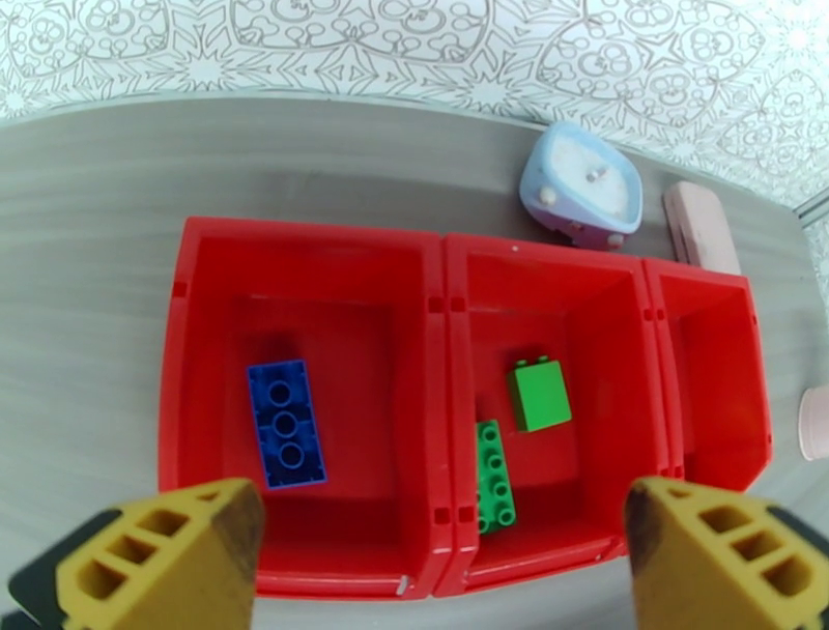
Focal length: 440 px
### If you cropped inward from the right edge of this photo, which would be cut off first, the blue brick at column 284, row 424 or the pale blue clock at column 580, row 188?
The pale blue clock.

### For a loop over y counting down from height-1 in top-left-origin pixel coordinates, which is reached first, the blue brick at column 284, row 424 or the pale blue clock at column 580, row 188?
The blue brick.

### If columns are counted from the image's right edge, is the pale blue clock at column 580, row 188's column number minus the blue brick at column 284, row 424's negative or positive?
Negative.

